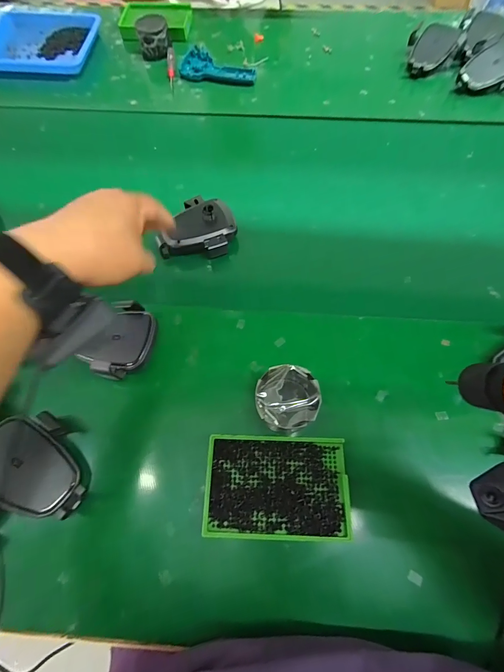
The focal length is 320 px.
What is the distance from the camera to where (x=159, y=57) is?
2.085ft

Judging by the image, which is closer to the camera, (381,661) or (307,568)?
(381,661)

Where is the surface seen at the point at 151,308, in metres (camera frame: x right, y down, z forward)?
(-0.133, -0.035, 0.418)

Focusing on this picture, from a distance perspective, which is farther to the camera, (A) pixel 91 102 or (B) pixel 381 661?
(A) pixel 91 102

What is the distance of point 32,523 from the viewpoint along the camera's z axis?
0.334m

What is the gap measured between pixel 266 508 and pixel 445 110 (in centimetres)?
73.3

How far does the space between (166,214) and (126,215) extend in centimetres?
8.2

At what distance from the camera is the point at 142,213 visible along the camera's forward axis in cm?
28.9

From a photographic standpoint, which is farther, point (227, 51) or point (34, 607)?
point (227, 51)

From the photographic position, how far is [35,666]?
296 mm

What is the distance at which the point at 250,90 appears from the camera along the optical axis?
0.602 metres

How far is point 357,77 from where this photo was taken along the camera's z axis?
23.97 inches

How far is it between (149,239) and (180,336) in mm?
153

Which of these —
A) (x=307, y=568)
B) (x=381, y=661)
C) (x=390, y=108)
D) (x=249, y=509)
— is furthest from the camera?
(x=390, y=108)

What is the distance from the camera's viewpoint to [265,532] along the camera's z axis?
29.6cm

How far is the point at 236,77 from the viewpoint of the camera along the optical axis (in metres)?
0.607

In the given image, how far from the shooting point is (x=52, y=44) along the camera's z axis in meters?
0.663

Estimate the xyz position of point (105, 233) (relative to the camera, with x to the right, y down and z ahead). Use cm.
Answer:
(-11.1, -7.7, 24.1)

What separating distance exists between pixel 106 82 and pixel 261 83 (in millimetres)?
304

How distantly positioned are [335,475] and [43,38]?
1002 millimetres

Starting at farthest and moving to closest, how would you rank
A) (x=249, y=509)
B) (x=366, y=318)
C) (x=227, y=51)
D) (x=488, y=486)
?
(x=227, y=51) → (x=366, y=318) → (x=249, y=509) → (x=488, y=486)

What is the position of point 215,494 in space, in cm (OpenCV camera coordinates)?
(-3.6, 15.5, 30.9)

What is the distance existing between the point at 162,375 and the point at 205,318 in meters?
0.090
